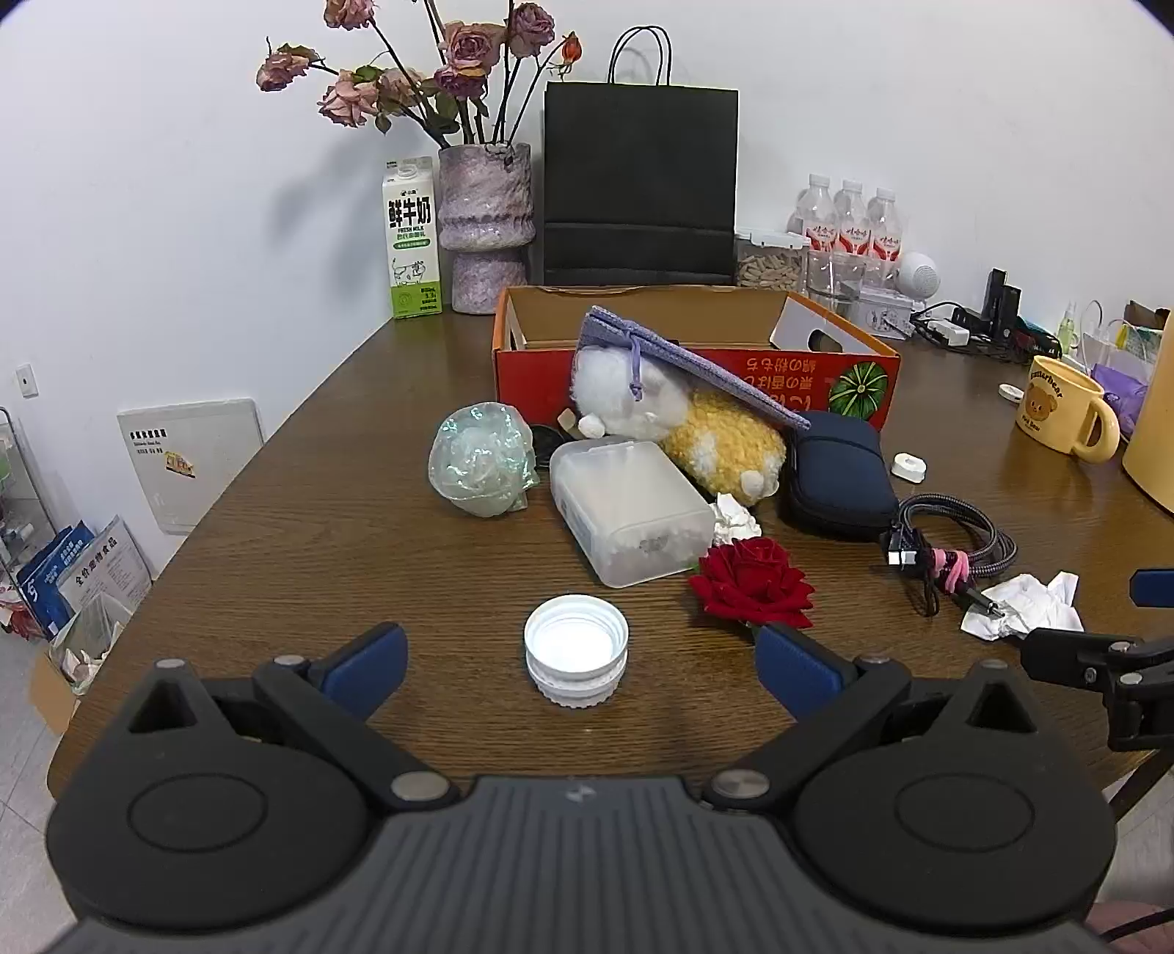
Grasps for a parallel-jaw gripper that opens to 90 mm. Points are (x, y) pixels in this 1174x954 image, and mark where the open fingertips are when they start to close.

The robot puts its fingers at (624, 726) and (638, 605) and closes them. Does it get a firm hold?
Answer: No

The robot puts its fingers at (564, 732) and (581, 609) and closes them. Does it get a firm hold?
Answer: Yes

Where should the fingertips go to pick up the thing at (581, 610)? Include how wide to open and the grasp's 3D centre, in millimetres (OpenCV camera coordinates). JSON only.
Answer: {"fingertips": [[503, 666], [649, 663]], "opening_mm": 63, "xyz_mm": [-3, 75, 227]}

